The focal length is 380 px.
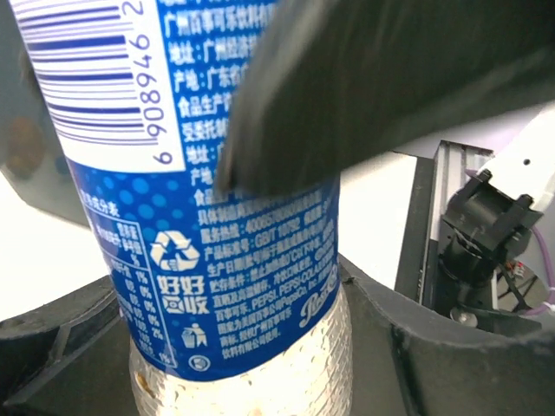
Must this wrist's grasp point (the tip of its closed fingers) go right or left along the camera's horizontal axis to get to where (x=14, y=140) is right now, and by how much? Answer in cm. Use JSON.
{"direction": "left", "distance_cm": 31.3}

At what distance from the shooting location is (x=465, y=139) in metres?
0.719

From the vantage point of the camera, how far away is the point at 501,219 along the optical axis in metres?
0.395

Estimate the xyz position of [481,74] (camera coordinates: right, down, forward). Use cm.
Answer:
(3.0, -2.0, 5.7)

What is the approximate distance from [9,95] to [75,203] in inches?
6.32

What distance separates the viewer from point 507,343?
1.61 inches

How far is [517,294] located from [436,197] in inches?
7.46

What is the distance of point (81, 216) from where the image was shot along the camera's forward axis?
1.708 feet

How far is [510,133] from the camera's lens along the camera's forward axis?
2.212ft

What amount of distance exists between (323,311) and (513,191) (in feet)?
1.292

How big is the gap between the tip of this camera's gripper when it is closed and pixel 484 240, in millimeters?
351

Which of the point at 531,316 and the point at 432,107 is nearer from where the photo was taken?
the point at 432,107

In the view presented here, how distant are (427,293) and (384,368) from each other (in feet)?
1.486

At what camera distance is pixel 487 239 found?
1.335ft

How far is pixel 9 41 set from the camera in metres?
0.324

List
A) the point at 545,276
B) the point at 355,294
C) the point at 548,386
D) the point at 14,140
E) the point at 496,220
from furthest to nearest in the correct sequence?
the point at 545,276, the point at 14,140, the point at 496,220, the point at 355,294, the point at 548,386

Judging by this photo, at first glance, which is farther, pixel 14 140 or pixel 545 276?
pixel 545 276

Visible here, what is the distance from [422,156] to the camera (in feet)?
2.367

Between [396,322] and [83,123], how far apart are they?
2.64 inches

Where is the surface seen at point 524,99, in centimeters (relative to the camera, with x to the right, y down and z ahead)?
(3.8, -1.7, 6.0)

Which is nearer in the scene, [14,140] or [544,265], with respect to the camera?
[14,140]

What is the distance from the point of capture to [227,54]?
0.045 metres

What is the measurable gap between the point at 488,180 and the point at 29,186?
59.2 centimetres

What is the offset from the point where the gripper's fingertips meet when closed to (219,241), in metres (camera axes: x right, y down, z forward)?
(0.003, -0.014, -0.093)

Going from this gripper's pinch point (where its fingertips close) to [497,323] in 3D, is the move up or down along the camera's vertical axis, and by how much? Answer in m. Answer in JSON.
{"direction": "down", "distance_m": 0.119}

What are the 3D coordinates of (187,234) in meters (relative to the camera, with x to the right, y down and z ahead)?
(-0.013, 0.004, 0.055)

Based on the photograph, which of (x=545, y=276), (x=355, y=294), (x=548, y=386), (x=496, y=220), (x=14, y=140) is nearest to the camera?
(x=548, y=386)
